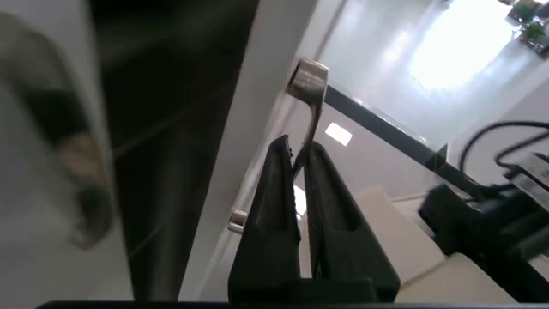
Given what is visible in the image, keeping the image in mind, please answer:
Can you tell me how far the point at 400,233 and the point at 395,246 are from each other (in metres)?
0.01

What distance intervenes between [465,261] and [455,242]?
0.066 ft

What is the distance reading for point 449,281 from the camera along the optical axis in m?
0.21

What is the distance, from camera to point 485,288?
197 mm

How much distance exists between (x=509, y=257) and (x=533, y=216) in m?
0.04

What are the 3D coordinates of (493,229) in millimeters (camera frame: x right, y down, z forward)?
(172, 56, 218)

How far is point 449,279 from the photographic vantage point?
8.15 inches

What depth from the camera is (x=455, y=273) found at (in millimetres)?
209

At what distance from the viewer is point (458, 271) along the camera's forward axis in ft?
0.69

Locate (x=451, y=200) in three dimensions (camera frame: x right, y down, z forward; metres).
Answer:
(0.158, 0.037, 0.249)

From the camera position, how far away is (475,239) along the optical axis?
0.23 metres

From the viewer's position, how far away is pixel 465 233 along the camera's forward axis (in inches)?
9.11

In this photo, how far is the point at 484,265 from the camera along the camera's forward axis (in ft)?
0.73

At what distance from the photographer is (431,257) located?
0.709 ft

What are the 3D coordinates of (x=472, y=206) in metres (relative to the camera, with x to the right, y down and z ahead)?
(0.174, 0.042, 0.245)
